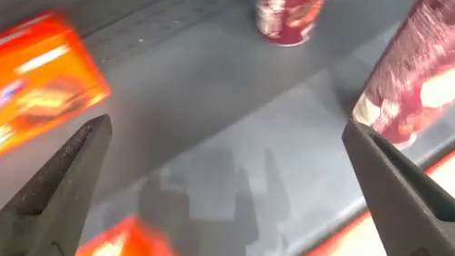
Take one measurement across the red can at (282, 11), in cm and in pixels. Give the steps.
True span ≈ 6.8 cm
Edges: (257, 11), (319, 11)
Apparent span = 319 − 257 = 62 px
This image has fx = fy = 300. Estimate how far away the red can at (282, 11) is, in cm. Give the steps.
Distance = focal length × true span / apparent span = 300 × 6.8 / 62 = 32.9 cm
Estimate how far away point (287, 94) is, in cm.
34.1
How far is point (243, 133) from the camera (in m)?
0.317
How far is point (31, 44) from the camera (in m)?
0.263
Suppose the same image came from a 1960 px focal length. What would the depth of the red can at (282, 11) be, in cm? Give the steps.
Distance = focal length × true span / apparent span = 1960 × 6.8 / 62 = 215.0 cm
